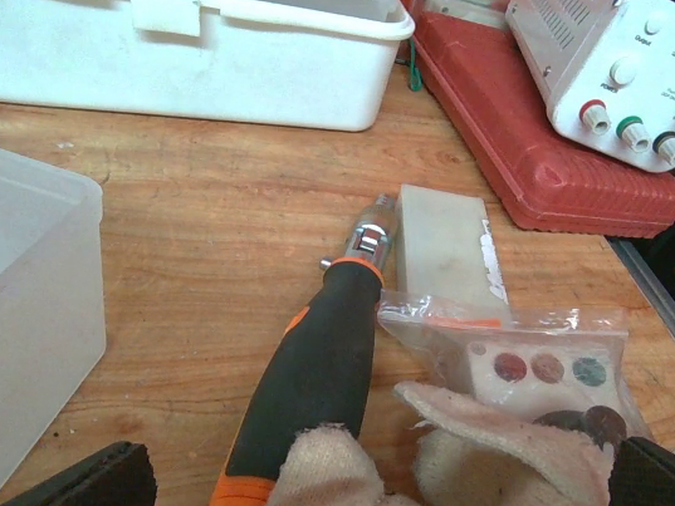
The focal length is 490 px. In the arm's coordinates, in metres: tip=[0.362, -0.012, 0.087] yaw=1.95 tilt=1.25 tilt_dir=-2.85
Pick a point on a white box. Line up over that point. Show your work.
White box: at (42, 298)
Where the gripper would land: (362, 499)
Error right in the image ≈ -0.085 m
Error up in the image ≈ 0.043 m
Image right, in the arm's axes = (cos(yaw), sin(yaw)) = (cos(1.95), sin(1.95)) = (-0.370, 0.929)
Image up, in the arm's axes = (-sin(yaw), cos(yaw)) = (-0.929, -0.370)
Move = error right × image right + error up × image up = -0.085 × (-0.370, 0.929) + 0.043 × (-0.929, -0.370) = (-0.008, -0.095) m
Goal = tip + move = (0.362, -0.012) + (-0.008, -0.095) = (0.354, -0.107) m
Length of the move = √((-0.008)² + (-0.095)²) = 0.095 m
Lined up before moving (within 0.02 m)? 0.095 ≥ 0.02, so no
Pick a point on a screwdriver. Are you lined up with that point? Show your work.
Screwdriver: at (314, 382)
Where the gripper would land: (362, 499)
Error right in the image ≈ -0.012 m
Error up in the image ≈ 0.043 m
Image right, in the arm's axes = (cos(yaw), sin(yaw)) = (cos(1.95), sin(1.95)) = (-0.370, 0.929)
Image up, in the arm's axes = (-sin(yaw), cos(yaw)) = (-0.929, -0.370)
Move = error right × image right + error up × image up = -0.012 × (-0.370, 0.929) + 0.043 × (-0.929, -0.370) = (-0.036, -0.027) m
Goal = tip + move = (0.362, -0.012) + (-0.036, -0.027) = (0.326, -0.039) m
Length of the move = √((-0.036)² + (-0.027)²) = 0.045 m
Lined up (within 0.02 m)? 0.045 ≥ 0.02, so no
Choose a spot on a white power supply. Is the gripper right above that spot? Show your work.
White power supply: at (639, 74)
Where the gripper would land: (362, 499)
Error right in the image ≈ 0.133 m
Error up in the image ≈ 0.218 m
Image right, in the arm's axes = (cos(yaw), sin(yaw)) = (cos(1.95), sin(1.95)) = (-0.370, 0.929)
Image up, in the arm's axes = (-sin(yaw), cos(yaw)) = (-0.929, -0.370)
Move = error right × image right + error up × image up = 0.133 × (-0.370, 0.929) + 0.218 × (-0.929, -0.370) = (-0.252, 0.043) m
Goal = tip + move = (0.362, -0.012) + (-0.252, 0.043) = (0.110, 0.031) m
Length of the move = √((-0.252)² + 0.043²) = 0.256 m
Lined up (within 0.02 m)? 0.256 ≥ 0.02, so no
